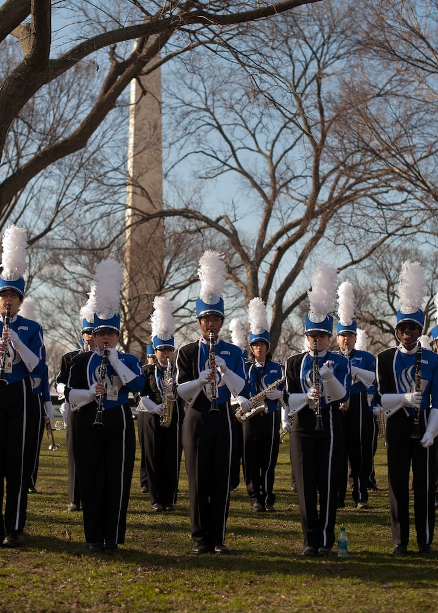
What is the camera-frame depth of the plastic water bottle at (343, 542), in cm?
1416.4
